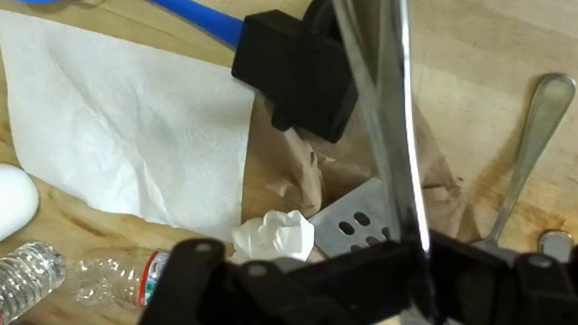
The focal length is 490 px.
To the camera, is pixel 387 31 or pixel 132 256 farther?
pixel 132 256

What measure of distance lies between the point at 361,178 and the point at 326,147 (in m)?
0.037

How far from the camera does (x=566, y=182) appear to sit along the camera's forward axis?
13.37 inches

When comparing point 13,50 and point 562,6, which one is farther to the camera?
point 13,50

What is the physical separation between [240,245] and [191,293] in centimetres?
32.8

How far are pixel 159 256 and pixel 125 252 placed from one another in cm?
4.9

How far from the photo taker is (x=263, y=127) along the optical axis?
40.0 cm

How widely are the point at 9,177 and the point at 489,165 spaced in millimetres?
484

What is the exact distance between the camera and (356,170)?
0.393 meters

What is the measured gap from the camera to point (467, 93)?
342 mm

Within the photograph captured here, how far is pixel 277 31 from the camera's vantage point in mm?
330

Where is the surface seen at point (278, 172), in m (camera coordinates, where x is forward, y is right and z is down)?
(0.409, -0.009, 0.009)

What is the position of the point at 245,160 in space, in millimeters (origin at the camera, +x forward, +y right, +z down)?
(421, -37, -1)

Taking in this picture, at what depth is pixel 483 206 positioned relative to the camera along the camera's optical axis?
369mm

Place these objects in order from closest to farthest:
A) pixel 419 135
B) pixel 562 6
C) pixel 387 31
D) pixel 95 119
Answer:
1. pixel 387 31
2. pixel 562 6
3. pixel 419 135
4. pixel 95 119

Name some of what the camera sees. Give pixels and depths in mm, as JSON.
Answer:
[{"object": "knife", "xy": [387, 96], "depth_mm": 139}]

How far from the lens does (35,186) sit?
557 mm

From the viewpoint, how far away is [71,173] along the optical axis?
1.693 feet
